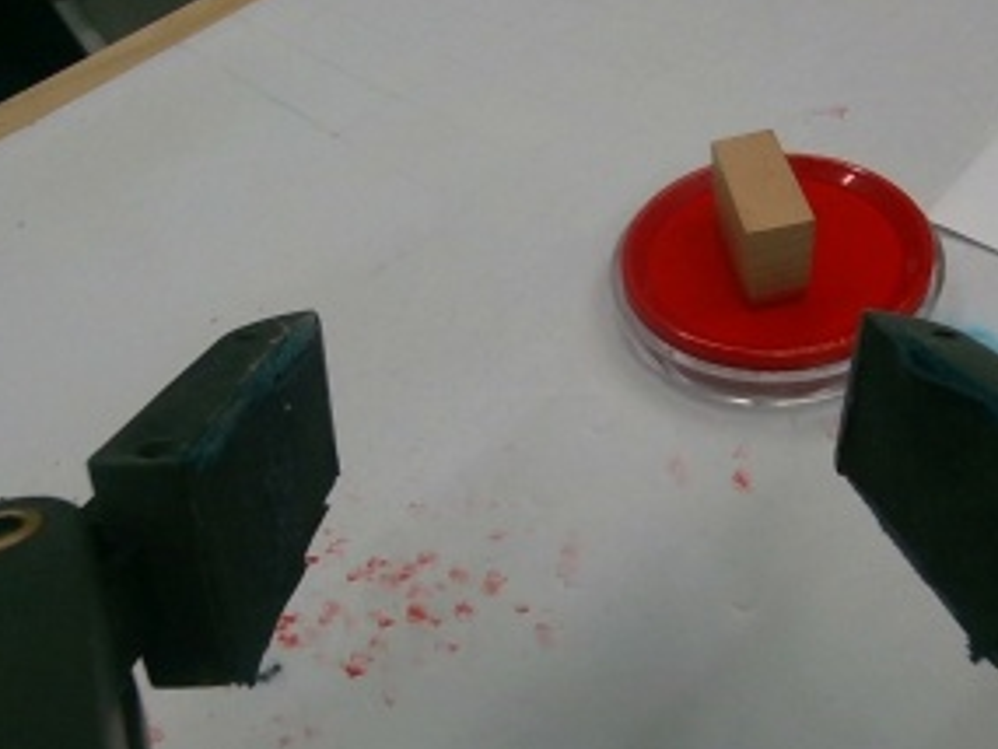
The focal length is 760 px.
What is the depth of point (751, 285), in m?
0.176
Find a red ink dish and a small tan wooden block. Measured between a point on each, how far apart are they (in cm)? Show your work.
Red ink dish: at (747, 351), depth: about 17.2 cm
Small tan wooden block: at (768, 225), depth: about 16.3 cm
Gap in the image plane: about 2.7 cm
Depth gap = 17.2 - 16.3 = 0.9 cm
Distance = sqrt(gap in the image plane^2 + depth gap^2) = sqrt(2.7^2 + 0.9^2) = 2.8 cm
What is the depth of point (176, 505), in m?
0.071
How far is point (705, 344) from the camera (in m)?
0.175
